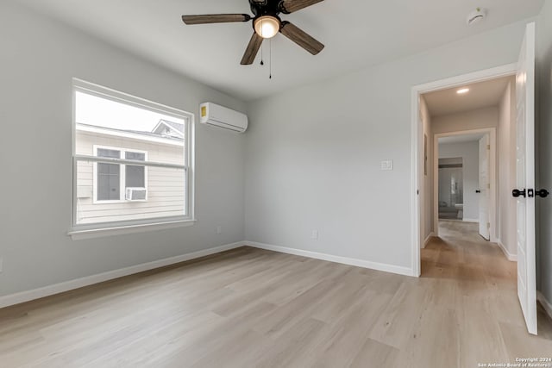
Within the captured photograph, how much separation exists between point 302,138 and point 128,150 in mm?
2392

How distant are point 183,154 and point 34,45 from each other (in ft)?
6.03

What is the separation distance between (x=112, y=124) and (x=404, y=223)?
143 inches

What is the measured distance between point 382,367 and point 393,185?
2.11m

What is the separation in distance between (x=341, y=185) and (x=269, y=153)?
1417 millimetres

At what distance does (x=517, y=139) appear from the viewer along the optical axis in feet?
6.95

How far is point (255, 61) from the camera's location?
10.1 feet

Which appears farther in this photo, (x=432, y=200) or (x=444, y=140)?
(x=444, y=140)

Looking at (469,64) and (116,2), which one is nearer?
(116,2)

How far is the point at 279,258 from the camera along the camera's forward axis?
3629 mm

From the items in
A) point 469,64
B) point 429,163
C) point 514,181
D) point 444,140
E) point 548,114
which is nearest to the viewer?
point 548,114

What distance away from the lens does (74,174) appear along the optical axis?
2.54 m

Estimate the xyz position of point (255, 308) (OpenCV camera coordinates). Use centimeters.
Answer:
(-17, 106, 212)

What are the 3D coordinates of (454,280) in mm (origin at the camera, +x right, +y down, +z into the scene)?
(1970, 1063, 2729)

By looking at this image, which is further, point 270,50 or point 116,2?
point 270,50

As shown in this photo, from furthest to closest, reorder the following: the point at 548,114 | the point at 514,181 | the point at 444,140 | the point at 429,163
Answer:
the point at 444,140
the point at 429,163
the point at 514,181
the point at 548,114

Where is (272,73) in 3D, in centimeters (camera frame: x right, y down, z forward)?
(-5, -153, 344)

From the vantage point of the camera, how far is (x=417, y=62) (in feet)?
9.55

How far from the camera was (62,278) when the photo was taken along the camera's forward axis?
2426mm

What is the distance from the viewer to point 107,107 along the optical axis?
2867mm

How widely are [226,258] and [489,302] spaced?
9.89 feet

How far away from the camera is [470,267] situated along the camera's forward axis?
10.4 feet

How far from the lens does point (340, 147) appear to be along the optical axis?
137 inches
